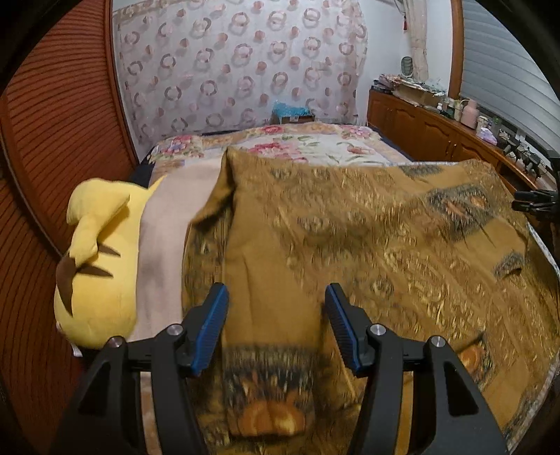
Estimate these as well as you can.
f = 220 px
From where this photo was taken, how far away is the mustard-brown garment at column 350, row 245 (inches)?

7.1 in from the camera.

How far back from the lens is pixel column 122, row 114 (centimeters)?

Close to 73.3 cm.

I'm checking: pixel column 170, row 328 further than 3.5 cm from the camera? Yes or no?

Yes.

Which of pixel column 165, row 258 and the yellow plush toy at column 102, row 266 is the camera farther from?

Probably the yellow plush toy at column 102, row 266.

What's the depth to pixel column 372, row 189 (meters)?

The camera is 0.235 m from pixel column 372, row 189.

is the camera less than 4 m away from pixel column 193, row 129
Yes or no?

Yes.

